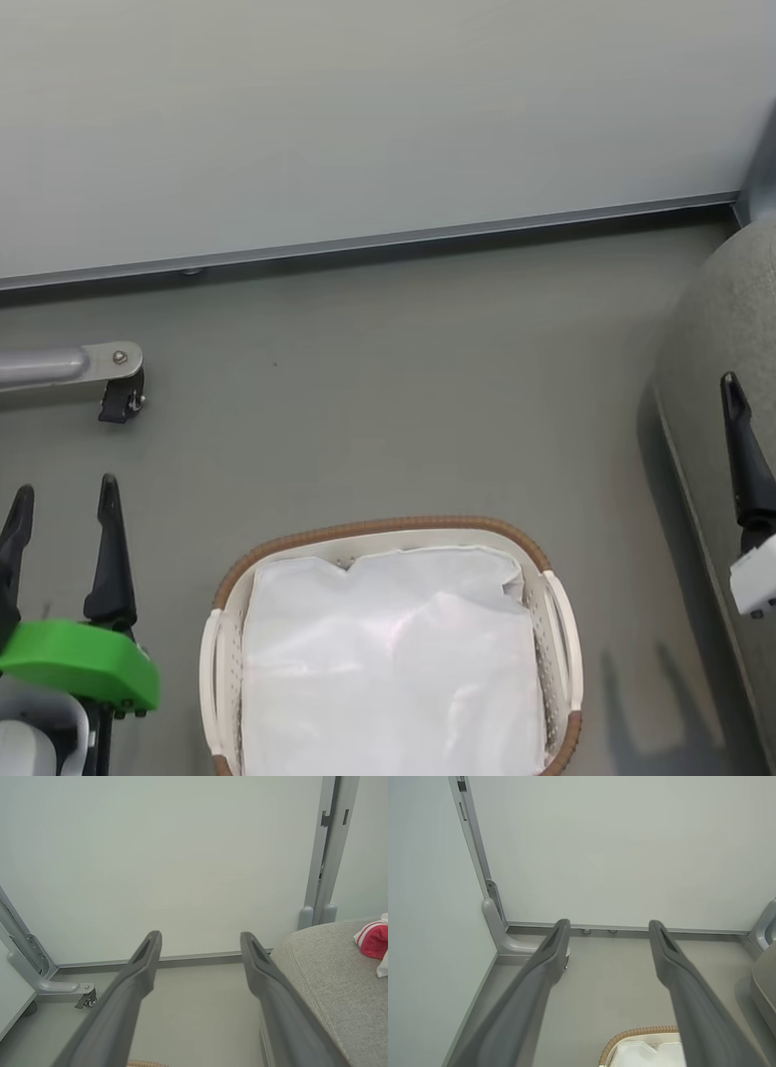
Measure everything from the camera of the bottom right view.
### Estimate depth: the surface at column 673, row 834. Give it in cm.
50.0cm.

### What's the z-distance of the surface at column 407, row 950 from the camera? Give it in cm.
30.7cm.

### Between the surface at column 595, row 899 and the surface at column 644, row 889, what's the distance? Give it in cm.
16.3cm.

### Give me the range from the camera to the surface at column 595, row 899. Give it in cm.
64.5cm.

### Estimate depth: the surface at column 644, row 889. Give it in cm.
61.2cm.

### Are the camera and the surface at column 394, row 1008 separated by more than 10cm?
Yes.

